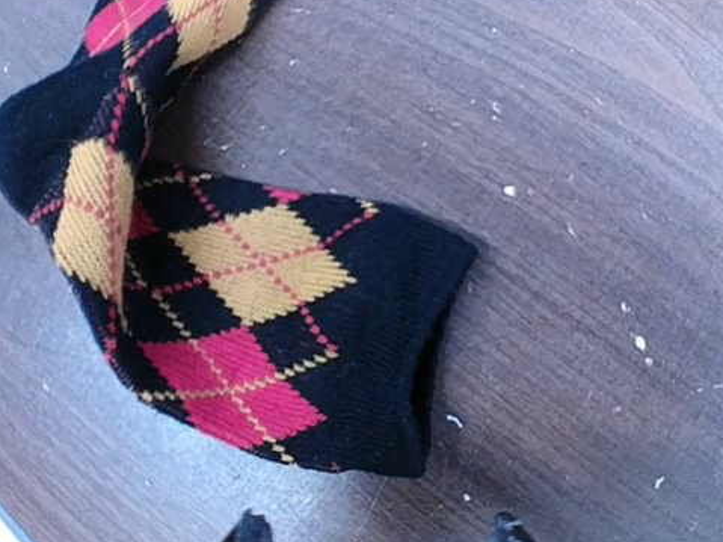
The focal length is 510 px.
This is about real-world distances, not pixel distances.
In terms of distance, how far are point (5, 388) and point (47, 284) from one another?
44mm

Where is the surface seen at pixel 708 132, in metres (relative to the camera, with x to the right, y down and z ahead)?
(0.119, -0.048, 0.144)

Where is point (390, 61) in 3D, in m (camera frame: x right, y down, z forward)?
(0.009, -0.068, 0.157)

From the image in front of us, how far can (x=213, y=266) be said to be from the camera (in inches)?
5.72

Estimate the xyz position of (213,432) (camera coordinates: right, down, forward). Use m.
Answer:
(-0.040, 0.044, 0.131)

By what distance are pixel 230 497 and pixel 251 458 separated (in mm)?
15

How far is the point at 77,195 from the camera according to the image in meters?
0.115

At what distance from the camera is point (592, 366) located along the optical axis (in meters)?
0.138

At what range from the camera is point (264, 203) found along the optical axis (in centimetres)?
14.9

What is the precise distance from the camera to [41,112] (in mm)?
122

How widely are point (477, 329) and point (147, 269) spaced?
9.9 cm

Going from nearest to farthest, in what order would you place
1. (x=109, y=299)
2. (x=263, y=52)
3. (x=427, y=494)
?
(x=109, y=299)
(x=427, y=494)
(x=263, y=52)

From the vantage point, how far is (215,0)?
0.144 m

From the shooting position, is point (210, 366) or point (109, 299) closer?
point (109, 299)

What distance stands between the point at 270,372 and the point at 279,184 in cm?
5.6

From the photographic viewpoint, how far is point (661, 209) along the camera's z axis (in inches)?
5.59

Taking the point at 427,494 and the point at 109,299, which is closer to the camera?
the point at 109,299

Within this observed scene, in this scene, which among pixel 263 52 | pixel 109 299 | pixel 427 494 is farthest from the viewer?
pixel 263 52

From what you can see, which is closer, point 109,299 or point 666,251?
point 109,299

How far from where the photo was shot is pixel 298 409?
0.451 feet

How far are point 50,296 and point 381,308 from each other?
11.5 centimetres

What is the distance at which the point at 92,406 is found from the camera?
0.149 metres

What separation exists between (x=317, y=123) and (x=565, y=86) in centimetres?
8.1
